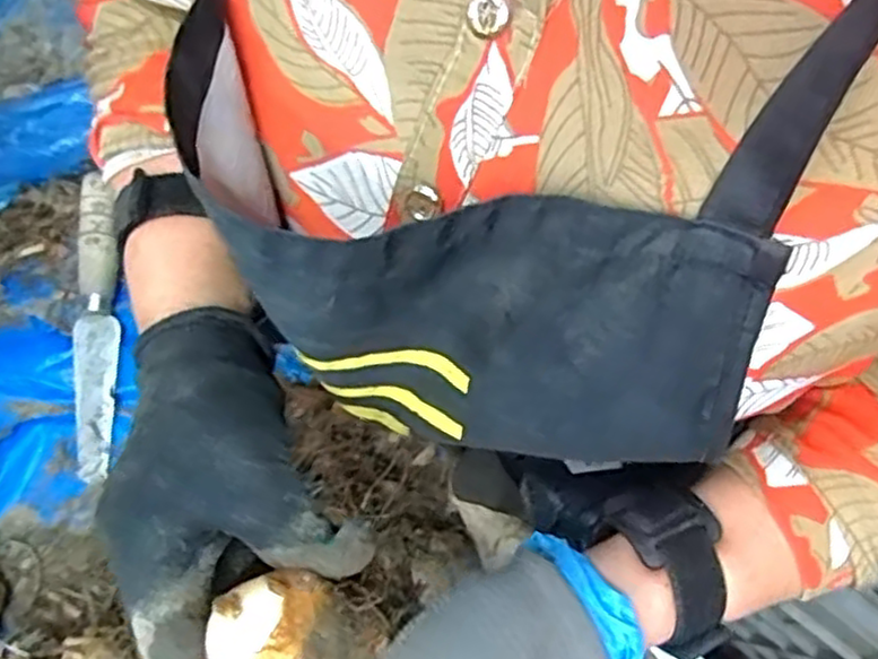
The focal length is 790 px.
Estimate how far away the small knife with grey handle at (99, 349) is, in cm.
50.2
